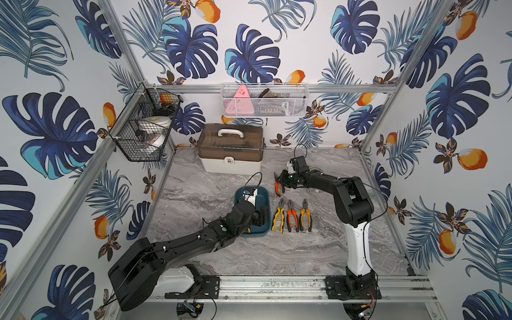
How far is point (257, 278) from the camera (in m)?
0.791
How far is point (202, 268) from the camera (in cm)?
81.0
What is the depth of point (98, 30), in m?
0.696
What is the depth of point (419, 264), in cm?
83.0
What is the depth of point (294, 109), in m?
0.904
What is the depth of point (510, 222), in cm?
52.4
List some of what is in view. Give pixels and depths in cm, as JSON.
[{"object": "orange long nose pliers", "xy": [289, 211], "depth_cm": 95.9}, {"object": "orange black cutting pliers", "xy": [305, 209], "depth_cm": 96.2}, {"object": "pink triangle card", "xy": [240, 104], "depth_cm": 88.5}, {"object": "black wire basket", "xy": [143, 130], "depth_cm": 82.4}, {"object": "white bowl in basket", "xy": [149, 129], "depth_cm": 81.8}, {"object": "white brown toolbox", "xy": [224, 148], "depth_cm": 95.2}]
